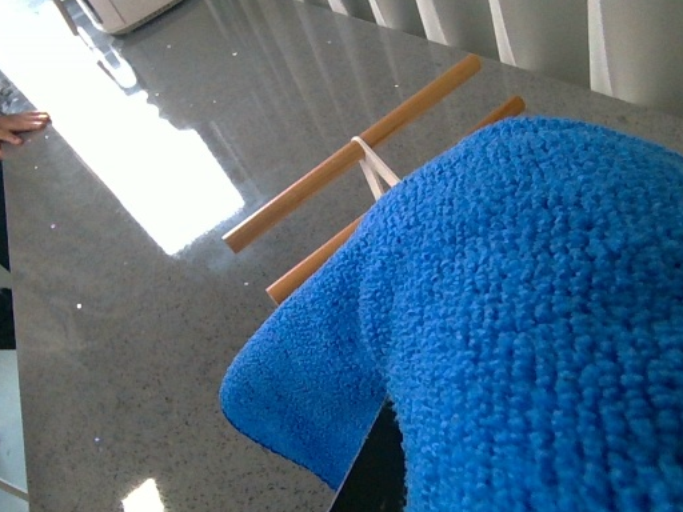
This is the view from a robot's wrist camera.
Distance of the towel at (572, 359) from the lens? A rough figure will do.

0.06 m.

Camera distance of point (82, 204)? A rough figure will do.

0.86 m.

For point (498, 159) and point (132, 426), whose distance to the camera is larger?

Point (132, 426).

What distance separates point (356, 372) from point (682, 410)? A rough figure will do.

0.06 m.

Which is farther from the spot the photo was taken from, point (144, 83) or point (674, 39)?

Point (144, 83).

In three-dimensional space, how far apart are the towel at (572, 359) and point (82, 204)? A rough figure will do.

0.92 m.

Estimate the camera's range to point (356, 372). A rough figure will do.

0.11 m.

